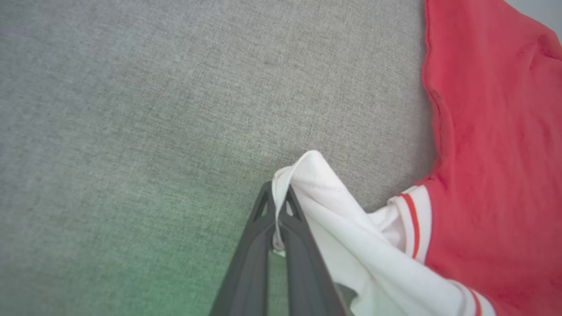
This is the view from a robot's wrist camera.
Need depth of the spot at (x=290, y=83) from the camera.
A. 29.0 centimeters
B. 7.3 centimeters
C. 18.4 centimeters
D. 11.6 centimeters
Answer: D
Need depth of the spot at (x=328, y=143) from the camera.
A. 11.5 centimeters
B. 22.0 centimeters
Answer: A
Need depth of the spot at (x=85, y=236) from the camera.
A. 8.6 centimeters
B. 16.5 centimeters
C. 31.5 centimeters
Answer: A
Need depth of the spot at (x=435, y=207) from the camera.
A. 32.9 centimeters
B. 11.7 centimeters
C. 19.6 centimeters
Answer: B
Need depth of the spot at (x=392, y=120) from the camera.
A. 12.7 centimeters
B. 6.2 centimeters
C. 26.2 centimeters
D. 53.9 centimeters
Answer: A
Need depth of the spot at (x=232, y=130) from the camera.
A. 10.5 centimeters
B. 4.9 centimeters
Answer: A
